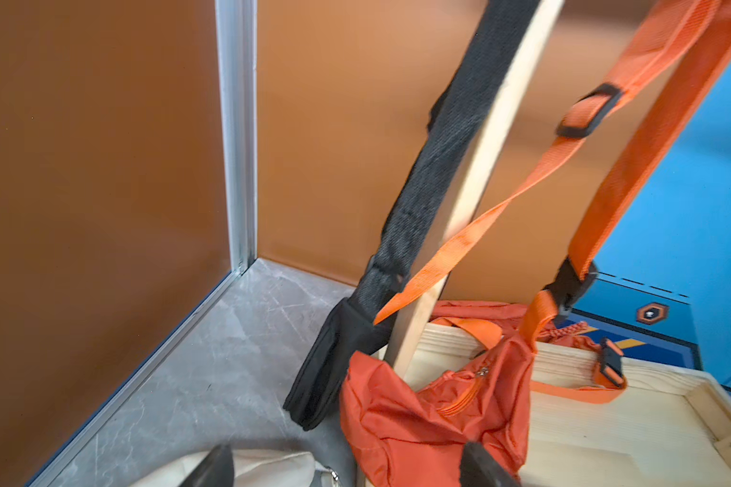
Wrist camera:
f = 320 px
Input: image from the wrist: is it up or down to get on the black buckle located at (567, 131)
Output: up
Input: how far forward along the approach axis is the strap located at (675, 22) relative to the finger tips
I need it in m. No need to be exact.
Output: 0.15
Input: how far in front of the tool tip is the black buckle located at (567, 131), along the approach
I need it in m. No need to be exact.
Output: 0.16
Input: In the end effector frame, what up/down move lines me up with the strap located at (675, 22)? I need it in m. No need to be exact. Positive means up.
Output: +0.13
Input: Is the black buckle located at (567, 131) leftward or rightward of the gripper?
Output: right
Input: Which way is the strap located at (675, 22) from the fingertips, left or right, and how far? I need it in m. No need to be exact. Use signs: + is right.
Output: +0.17
